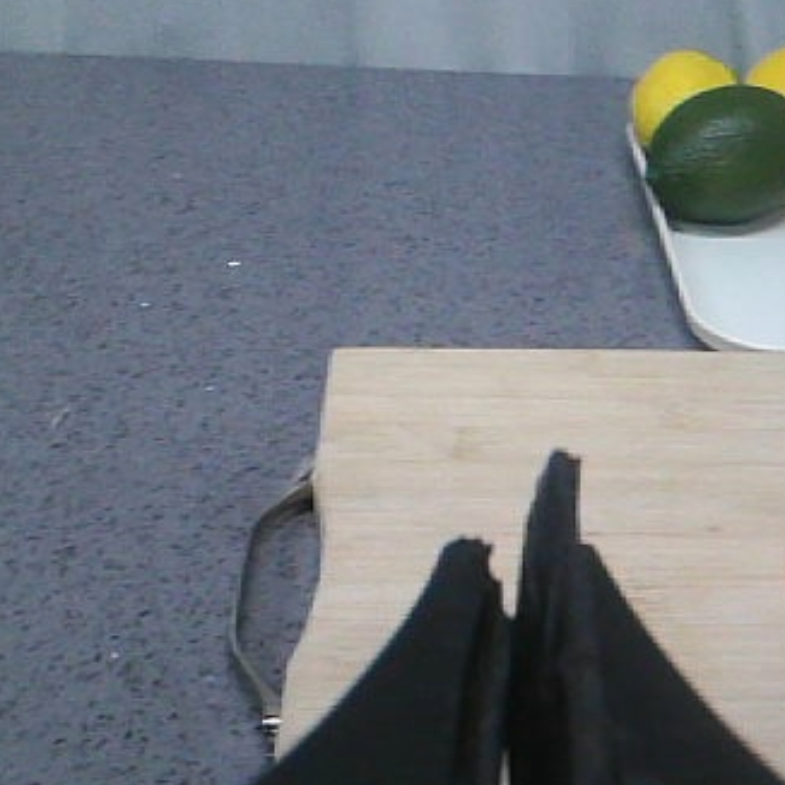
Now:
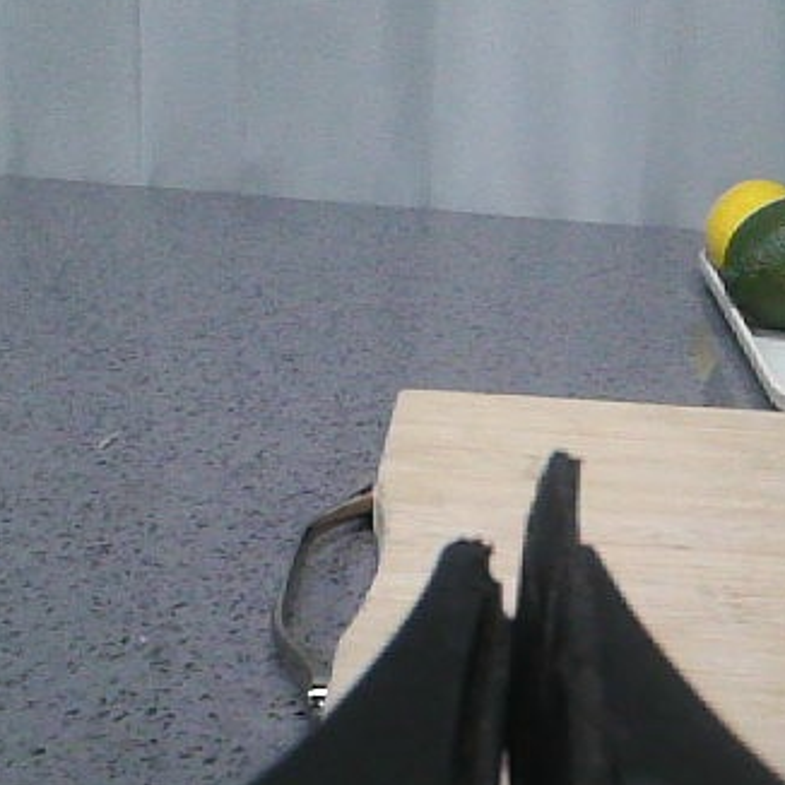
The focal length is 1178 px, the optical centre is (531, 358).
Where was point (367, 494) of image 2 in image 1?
[307, 481]
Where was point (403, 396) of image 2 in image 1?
[335, 356]
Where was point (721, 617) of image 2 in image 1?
hidden
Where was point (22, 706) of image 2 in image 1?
[14, 738]
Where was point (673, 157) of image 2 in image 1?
[604, 5]
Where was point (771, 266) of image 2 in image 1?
[691, 169]
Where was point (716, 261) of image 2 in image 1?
[642, 145]
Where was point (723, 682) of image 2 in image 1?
hidden
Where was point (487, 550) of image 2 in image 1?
on the gripper
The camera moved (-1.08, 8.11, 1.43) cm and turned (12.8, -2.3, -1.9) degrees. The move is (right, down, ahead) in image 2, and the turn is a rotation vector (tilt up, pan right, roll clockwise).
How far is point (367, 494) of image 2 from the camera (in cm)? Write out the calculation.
Same point in image 1: (307, 481)
Lens distortion: small
Without the rotation = (307, 481) rotated by (-12.8, 2.3, 1.9) degrees = (337, 749)
Shift in y = 749 − 494 = 255 px
Pixels from centre = 749 − 358 = 391 px
Depth = (focal length × move down − pixels from centre × move ahead) ÷ shift = (1178 × 8.11 − 391 × 1.43) ÷ 255 = (9553.58 − 559.13) ÷ 255 = 8994.45 ÷ 255 = 35.3 cm
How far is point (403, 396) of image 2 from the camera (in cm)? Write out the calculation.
Same point in image 1: (335, 356)
Lens distortion: small
Without the rotation = (335, 356) rotated by (-12.8, 2.3, 1.9) degrees = (375, 617)
Shift in y = 617 − 396 = 221 px
Pixels from centre = 617 − 358 = 259 px
Depth = (focal length × move down − pixels from centre × move ahead) ÷ shift = (1178 × 8.11 − 259 × 1.43) ÷ 221 = (9553.58 − 370.37) ÷ 221 = 9183.21 ÷ 221 = 41.6 cm
